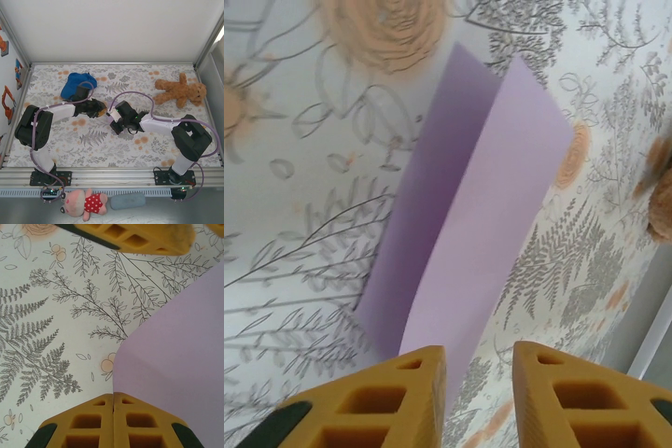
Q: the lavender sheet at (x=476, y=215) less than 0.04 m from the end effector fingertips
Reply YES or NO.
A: NO
